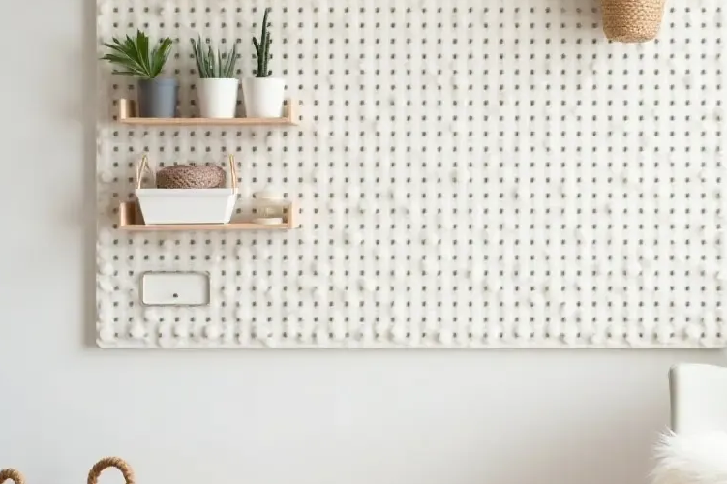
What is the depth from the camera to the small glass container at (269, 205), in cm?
254.7
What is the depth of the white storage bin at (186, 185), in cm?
246.1
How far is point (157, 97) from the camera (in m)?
2.490
